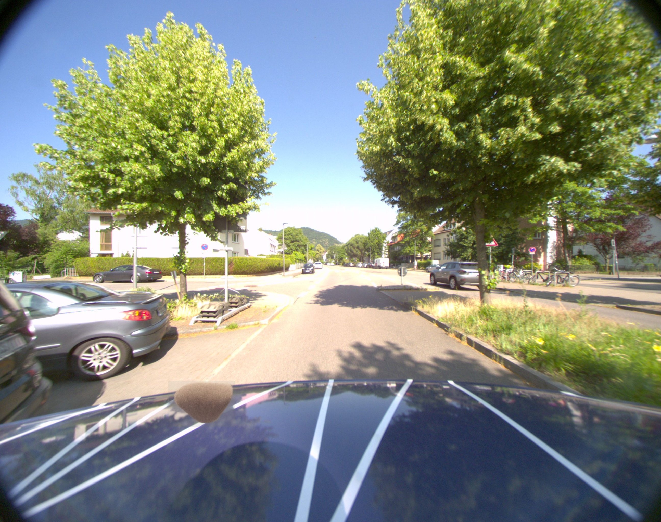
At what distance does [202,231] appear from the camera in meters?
6.44

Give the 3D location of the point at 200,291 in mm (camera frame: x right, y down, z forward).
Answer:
(-7538, 1601, 13354)

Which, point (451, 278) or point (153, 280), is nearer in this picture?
point (451, 278)

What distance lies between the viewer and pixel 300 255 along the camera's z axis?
52.7 m

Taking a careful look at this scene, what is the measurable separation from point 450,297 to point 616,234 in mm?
33103

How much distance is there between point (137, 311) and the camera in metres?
3.66

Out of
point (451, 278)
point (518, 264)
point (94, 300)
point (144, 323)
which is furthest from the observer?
point (518, 264)

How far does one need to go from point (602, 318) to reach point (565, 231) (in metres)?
28.2

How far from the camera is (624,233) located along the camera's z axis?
2277 centimetres

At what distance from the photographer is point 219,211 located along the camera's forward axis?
6062mm

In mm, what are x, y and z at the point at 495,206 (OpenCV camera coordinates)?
(4137, -1451, 5866)

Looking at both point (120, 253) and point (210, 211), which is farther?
point (120, 253)

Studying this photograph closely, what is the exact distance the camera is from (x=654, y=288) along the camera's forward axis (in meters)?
13.9

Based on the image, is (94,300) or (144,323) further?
(94,300)

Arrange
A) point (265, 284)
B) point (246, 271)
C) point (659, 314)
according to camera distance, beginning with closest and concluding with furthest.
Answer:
point (659, 314)
point (265, 284)
point (246, 271)

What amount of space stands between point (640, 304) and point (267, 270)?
2451cm

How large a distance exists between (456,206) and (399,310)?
3767 mm

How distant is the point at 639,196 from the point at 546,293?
20.3ft

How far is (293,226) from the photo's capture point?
65.8 m

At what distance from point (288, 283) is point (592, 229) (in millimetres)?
34998

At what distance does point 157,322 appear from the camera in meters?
4.00

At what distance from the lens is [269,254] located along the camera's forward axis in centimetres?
4639

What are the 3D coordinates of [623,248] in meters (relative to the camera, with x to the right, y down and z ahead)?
(36.39, -1.92, 28.96)
